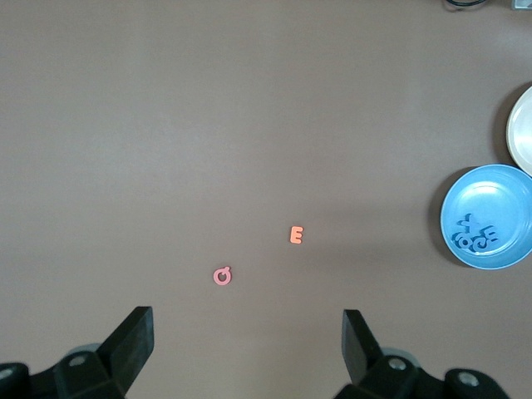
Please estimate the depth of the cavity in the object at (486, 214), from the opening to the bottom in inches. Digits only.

0.8

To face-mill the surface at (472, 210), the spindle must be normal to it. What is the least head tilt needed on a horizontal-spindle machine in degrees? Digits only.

89

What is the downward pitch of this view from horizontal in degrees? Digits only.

86

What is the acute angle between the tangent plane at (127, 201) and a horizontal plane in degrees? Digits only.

0

